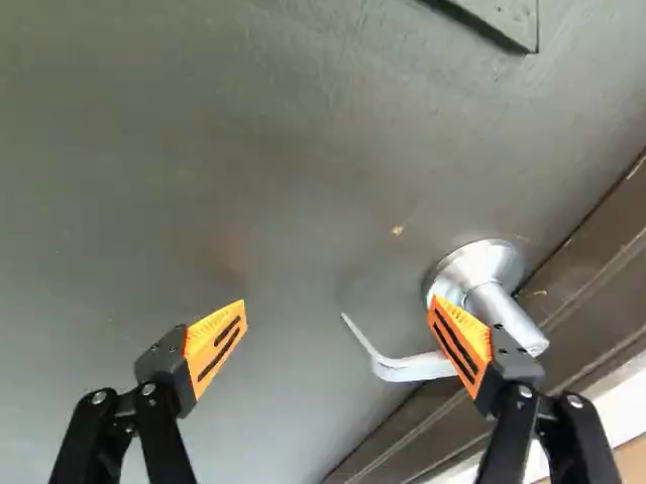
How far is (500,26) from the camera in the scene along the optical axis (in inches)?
4.06

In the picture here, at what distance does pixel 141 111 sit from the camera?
0.111m

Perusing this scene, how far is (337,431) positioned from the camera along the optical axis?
1.232 feet

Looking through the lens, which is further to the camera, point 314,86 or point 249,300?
point 249,300

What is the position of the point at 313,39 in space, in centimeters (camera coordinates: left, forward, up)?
(0.8, 10.5, 9.5)

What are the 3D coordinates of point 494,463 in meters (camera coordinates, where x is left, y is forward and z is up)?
(-0.055, 0.079, -0.071)

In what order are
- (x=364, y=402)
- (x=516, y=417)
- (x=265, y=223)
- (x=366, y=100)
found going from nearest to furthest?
(x=516, y=417), (x=366, y=100), (x=265, y=223), (x=364, y=402)

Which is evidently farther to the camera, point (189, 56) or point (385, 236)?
point (385, 236)

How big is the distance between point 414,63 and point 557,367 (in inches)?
10.03

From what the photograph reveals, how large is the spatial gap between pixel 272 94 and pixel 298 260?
0.101 m

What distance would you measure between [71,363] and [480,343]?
1.059 feet

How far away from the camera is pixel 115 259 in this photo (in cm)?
15.3

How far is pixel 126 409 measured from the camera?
99 millimetres

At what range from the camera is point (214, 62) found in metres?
0.105

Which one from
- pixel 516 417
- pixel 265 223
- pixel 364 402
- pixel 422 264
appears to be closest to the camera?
pixel 516 417

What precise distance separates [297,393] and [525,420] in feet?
0.818

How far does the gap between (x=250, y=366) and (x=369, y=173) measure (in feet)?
0.708

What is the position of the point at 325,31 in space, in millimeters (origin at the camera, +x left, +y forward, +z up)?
(3, 104, 98)

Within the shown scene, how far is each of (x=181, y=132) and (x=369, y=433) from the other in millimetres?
483

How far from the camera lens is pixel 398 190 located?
0.154m

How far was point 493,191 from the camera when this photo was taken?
0.538ft

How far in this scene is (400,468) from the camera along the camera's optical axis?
0.344 m

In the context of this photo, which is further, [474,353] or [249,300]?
[249,300]
